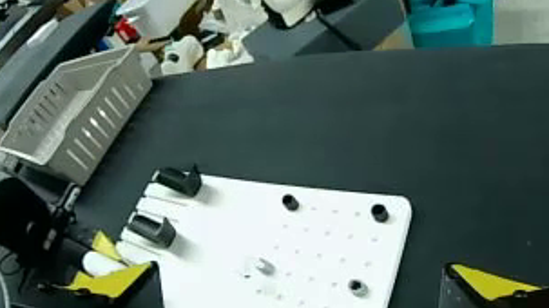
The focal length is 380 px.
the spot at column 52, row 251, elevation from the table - 74 mm.
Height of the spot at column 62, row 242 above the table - 71 mm.
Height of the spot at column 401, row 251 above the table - 0 mm.
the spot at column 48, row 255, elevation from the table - 76 mm.
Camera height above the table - 266 mm.
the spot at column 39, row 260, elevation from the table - 80 mm.
